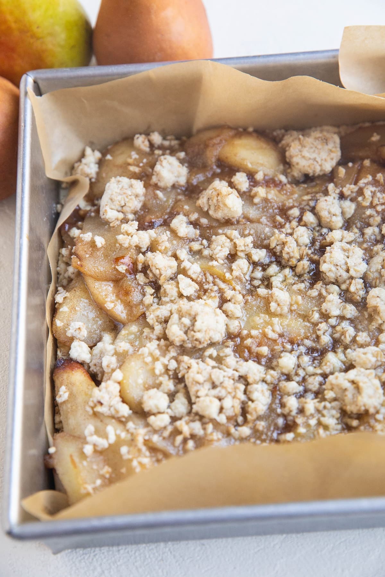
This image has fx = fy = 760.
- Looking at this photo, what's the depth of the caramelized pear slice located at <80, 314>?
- 14.2 inches
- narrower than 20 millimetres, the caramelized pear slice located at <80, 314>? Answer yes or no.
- no
